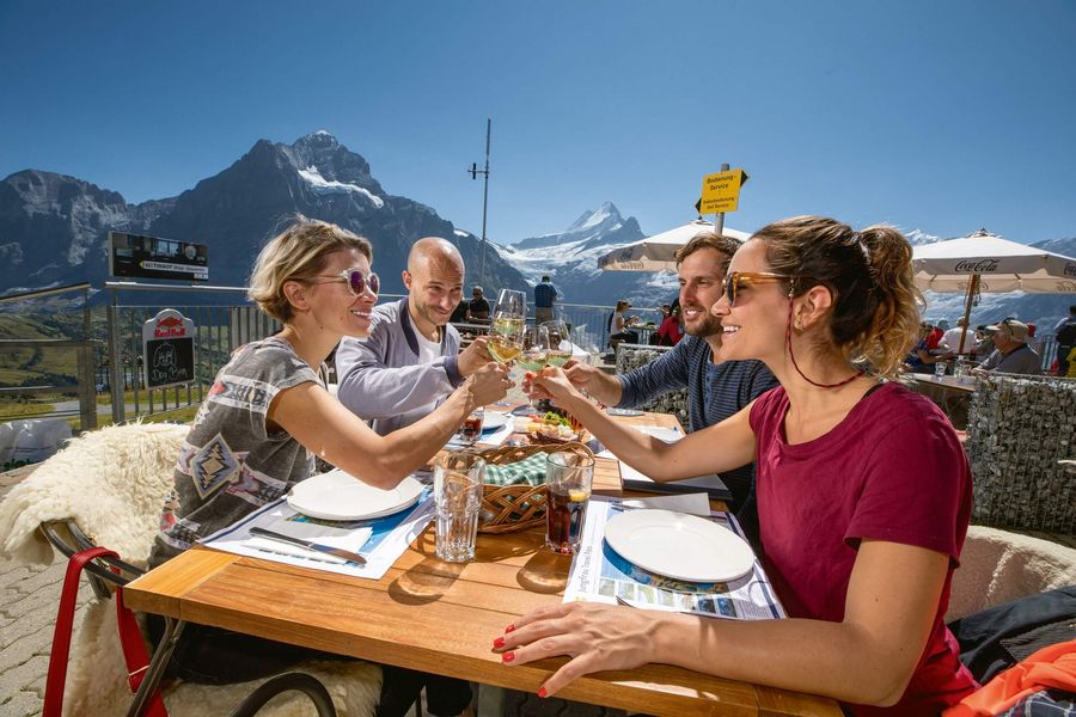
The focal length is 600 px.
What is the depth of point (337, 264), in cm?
141.0
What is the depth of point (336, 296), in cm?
140.1
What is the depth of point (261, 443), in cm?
115.7
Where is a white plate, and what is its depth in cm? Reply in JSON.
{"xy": [679, 545], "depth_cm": 97.8}
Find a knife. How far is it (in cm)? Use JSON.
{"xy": [310, 545], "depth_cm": 93.8}
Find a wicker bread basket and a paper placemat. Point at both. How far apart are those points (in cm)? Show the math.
Wicker bread basket: at (517, 496), depth ≈ 102.3 cm
Paper placemat: at (343, 533), depth ≈ 98.6 cm
Difference across the image ≈ 28.8 cm
Depth difference = 102.3 − 98.6 = 3.7 cm
Distance = √(difference across the image² + depth difference²) = √(28.8² + 3.7²) = 29.0 cm
